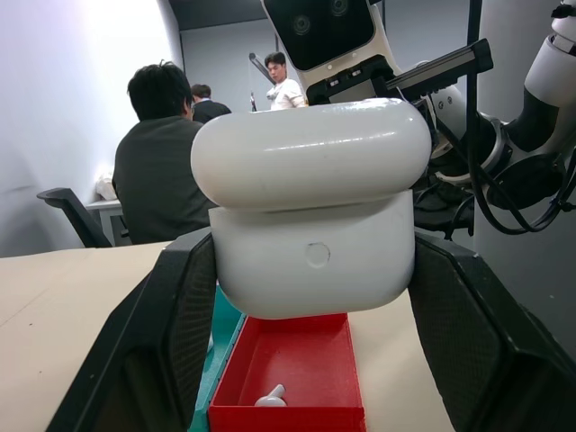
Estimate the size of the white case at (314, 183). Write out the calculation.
Physical span: about 5.1 cm
Endpoints: (306, 108), (328, 313)
Apparent span = sqrt((328 - 306)^2 + (313 - 108)^2) = 206 px
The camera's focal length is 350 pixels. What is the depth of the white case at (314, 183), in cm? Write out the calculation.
Distance = focal length * physical span / apparent span = 350 * 5.1 / 206 = 8.7 cm
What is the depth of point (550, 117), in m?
0.279
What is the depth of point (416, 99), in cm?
16.3
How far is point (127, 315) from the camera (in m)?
0.064
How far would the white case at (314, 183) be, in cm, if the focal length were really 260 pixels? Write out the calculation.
Distance = focal length * physical span / apparent span = 260 * 5.1 / 206 = 6.4 cm
